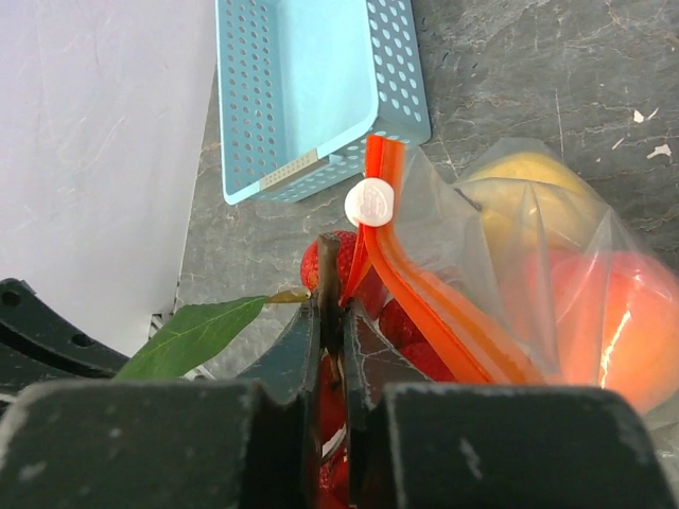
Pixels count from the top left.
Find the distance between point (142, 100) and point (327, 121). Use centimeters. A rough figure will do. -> 39
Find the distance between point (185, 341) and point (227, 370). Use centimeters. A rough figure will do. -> 45
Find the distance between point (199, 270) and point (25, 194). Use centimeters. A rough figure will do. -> 26
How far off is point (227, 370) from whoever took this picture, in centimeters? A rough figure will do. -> 56
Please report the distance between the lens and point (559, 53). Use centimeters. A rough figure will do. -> 28
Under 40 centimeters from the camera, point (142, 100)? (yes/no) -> no
